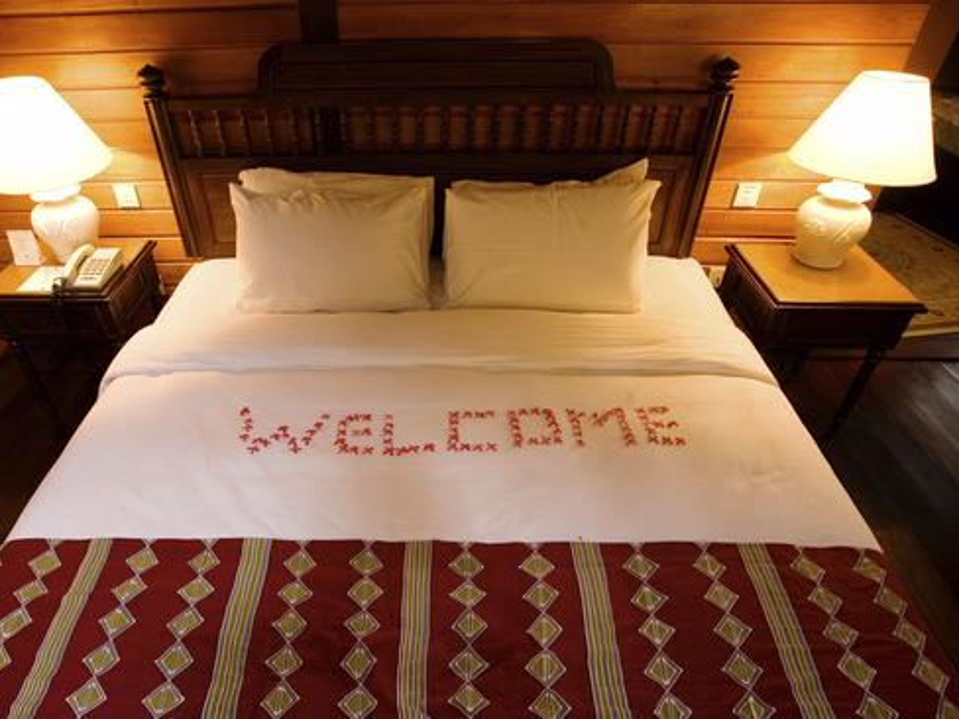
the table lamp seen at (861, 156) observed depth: 207.9cm
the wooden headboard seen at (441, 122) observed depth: 237.1cm
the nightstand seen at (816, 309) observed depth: 222.5cm
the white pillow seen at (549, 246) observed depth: 215.7cm
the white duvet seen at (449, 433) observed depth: 179.6cm
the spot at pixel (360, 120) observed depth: 237.9cm
